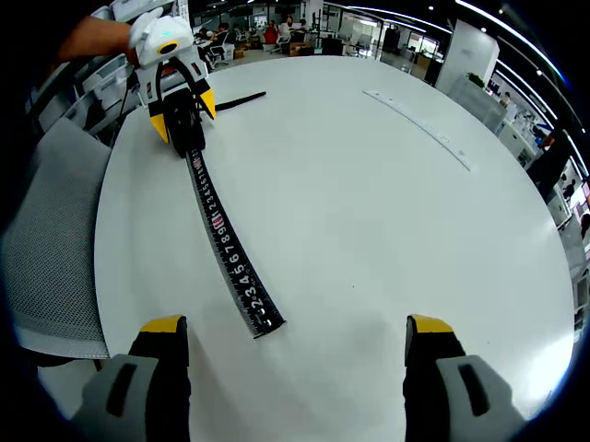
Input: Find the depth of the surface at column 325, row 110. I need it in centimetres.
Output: 28.4 centimetres
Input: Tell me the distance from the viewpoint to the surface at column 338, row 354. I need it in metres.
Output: 0.121 metres
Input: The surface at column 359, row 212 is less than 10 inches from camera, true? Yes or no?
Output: Yes
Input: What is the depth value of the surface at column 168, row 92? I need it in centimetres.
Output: 40.2 centimetres
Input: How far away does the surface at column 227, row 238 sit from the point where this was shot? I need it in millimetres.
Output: 155 millimetres
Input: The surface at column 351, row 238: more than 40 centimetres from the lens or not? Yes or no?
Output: No
